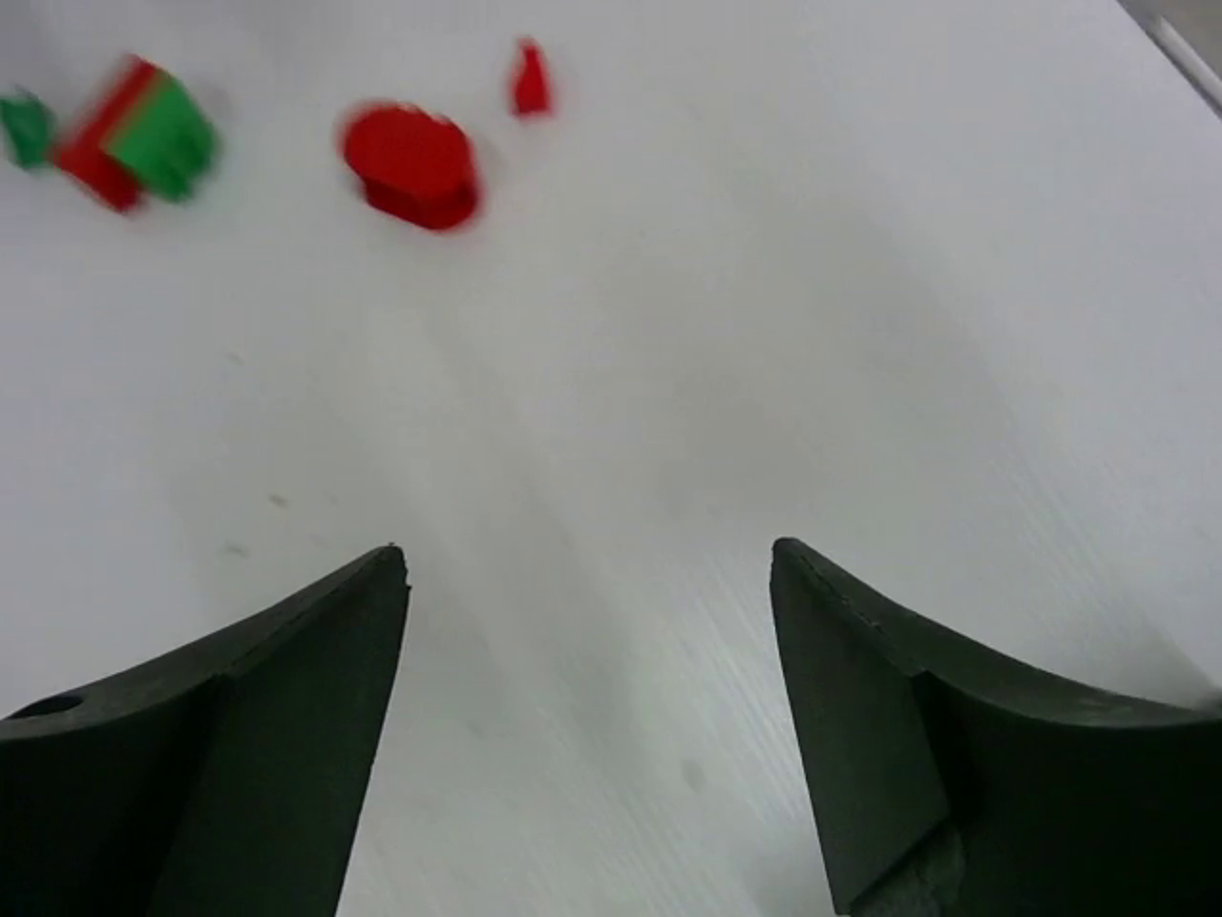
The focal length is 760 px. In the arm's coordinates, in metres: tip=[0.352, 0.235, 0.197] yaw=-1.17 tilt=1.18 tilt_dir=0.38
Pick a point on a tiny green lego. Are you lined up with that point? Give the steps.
Tiny green lego: pixel (31, 151)
Spot straight below the gripper: (592, 633)
Gap right in the image ≈ -0.273 m
Gap up in the image ≈ 0.231 m
Image right, in the arm's axes = (cos(yaw), sin(yaw)) = (cos(-1.17), sin(-1.17)) = (0.390, -0.921)
Image up, in the arm's axes = (-sin(yaw), cos(yaw)) = (0.921, 0.390)
Move = gap right × image right + gap up × image up = -0.273 × (0.390, -0.921) + 0.231 × (0.921, 0.390) = (0.106, 0.342) m
Target = tip + move = (0.352, 0.235) + (0.106, 0.342) = (0.458, 0.577) m
Distance to move = √(0.106² + 0.342²) = 0.358 m
Lined up (within 0.02 m)? 0.358 ≥ 0.02, so no
